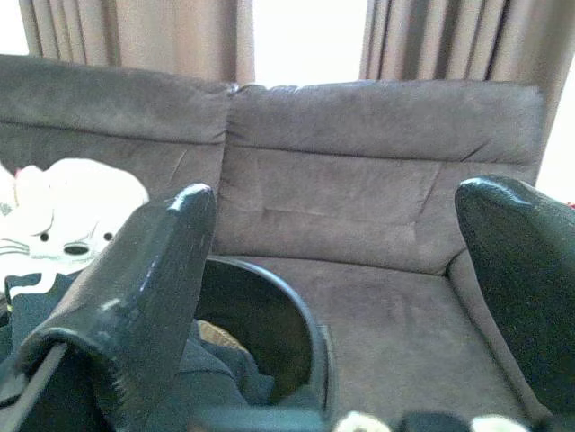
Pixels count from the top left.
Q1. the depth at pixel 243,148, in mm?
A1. 1039 mm

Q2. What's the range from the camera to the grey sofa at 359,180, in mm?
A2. 969 mm

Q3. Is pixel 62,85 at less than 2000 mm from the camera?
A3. yes

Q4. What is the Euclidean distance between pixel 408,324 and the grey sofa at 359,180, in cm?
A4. 38 cm

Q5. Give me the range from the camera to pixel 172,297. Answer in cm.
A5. 7 cm

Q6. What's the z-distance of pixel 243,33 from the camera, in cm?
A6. 121 cm

